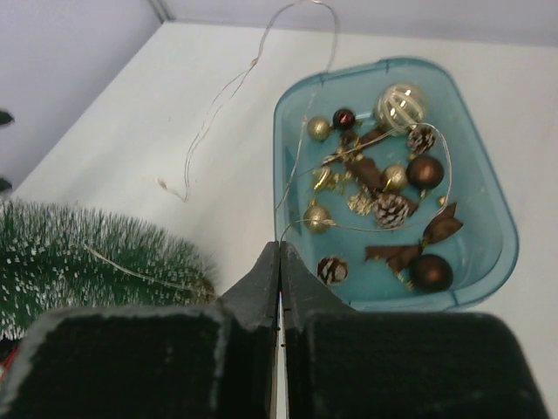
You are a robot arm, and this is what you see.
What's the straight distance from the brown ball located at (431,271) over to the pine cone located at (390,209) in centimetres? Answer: 9.1 cm.
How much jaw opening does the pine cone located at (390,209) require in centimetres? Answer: 4.3 cm.
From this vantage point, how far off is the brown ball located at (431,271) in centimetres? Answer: 37.9 cm.
